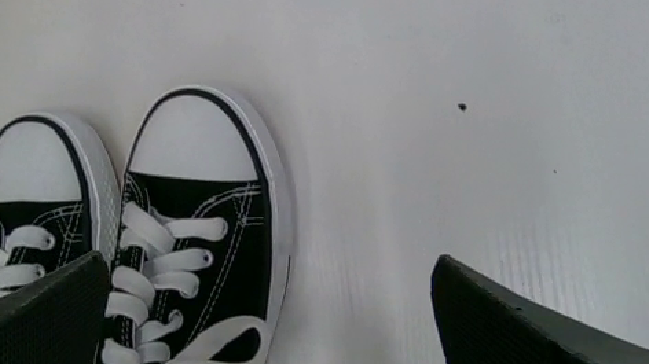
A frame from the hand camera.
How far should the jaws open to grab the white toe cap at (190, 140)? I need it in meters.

0.054 m

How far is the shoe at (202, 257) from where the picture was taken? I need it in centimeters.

25.4 cm

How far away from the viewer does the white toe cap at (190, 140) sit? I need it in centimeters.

26.7 cm

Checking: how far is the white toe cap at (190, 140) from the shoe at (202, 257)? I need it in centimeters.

5.9 cm

